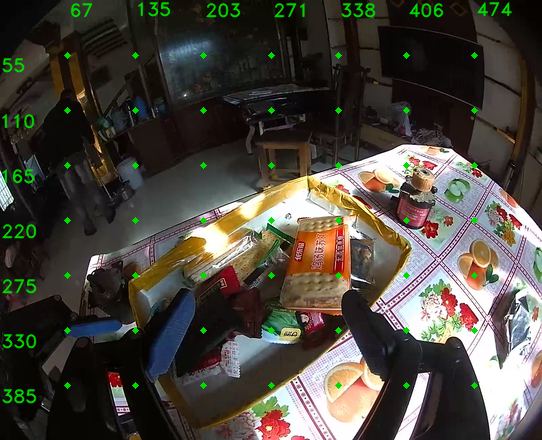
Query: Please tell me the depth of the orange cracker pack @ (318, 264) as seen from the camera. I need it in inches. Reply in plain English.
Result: From the lens, the orange cracker pack @ (318, 264) is about 7.1 in away.
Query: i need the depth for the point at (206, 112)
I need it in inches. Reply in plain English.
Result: From the lens, the point at (206, 112) is about 93.3 in away.
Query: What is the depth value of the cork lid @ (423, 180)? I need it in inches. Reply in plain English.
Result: The camera is separated from the cork lid @ (423, 180) by 8.4 in.
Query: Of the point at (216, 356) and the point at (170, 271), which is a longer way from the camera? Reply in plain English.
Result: Out of the point at (216, 356) and the point at (170, 271), the one further from the camera is the point at (170, 271).
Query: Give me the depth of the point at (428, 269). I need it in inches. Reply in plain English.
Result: Along the camera's viewing axis, the point at (428, 269) is 8.4 in out.
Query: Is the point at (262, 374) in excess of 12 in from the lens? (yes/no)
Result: no
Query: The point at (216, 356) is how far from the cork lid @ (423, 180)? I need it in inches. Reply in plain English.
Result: A straight line from the cork lid @ (423, 180) to the point at (216, 356) would be 12.5 in long.
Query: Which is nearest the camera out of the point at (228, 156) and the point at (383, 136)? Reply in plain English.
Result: Depth-wise, of the point at (228, 156) and the point at (383, 136), the nearer is the point at (383, 136).
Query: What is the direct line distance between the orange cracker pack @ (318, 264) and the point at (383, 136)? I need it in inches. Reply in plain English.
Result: A straight line from the orange cracker pack @ (318, 264) to the point at (383, 136) would be 87.8 in long.
